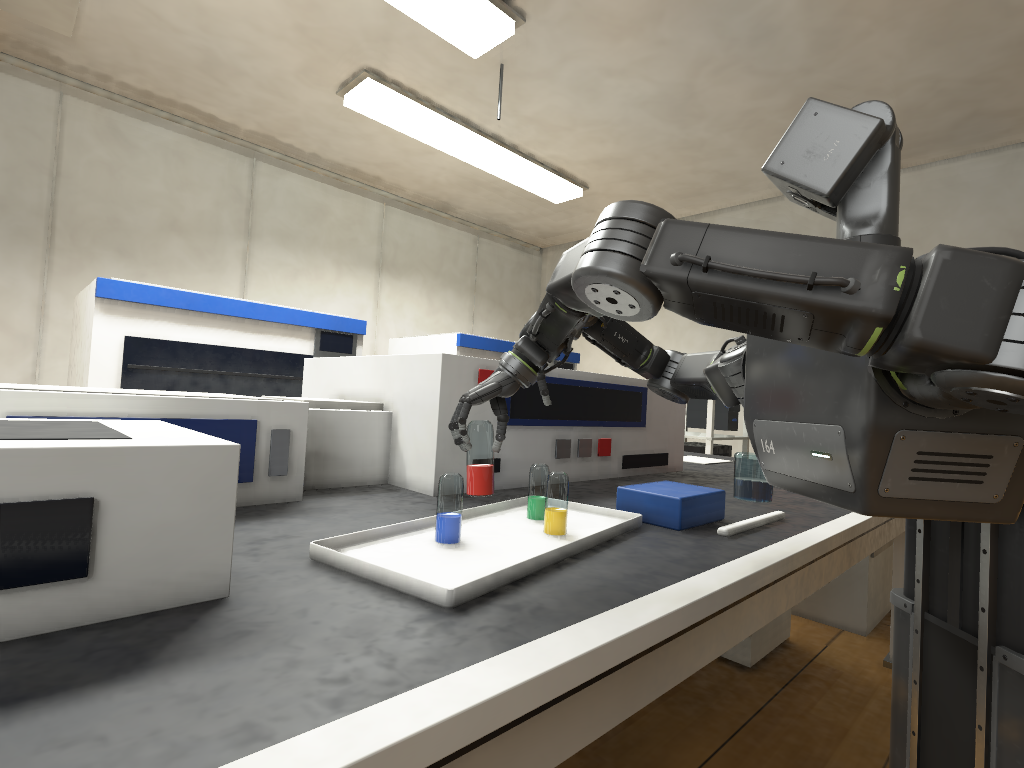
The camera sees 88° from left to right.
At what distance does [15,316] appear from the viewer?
391.2 centimetres

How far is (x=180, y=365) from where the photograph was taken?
8.693ft

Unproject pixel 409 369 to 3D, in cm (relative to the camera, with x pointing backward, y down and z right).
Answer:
(-142.9, -3.9, -27.6)

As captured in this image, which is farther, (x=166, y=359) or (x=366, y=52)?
(x=366, y=52)

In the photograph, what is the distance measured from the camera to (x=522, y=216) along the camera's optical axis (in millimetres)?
6613

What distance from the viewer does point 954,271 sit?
14.78 inches

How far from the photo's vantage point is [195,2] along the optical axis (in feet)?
10.568

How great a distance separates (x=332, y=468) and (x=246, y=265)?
4.367m

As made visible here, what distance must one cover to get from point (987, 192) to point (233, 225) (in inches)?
257.10

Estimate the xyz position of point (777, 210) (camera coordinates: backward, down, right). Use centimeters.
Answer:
(-554.8, -181.3, 277.5)

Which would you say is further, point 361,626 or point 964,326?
point 361,626

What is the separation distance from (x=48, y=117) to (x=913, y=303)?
220.92 inches

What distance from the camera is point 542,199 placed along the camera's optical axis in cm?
602.2

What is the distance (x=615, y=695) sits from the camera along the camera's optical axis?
0.712 meters

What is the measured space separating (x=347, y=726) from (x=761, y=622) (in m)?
0.961

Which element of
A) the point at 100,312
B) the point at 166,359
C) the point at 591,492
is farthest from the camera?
the point at 166,359

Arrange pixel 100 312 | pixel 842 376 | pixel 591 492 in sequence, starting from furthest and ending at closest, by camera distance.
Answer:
pixel 100 312 → pixel 591 492 → pixel 842 376

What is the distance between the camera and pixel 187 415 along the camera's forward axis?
1020mm

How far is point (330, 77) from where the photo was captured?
3.912 m

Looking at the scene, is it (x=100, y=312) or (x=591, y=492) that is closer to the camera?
(x=591, y=492)

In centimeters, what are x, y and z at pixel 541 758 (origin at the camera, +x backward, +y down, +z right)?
(-61.0, 43.0, 3.4)

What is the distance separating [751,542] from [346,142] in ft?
16.585

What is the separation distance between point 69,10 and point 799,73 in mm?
4688
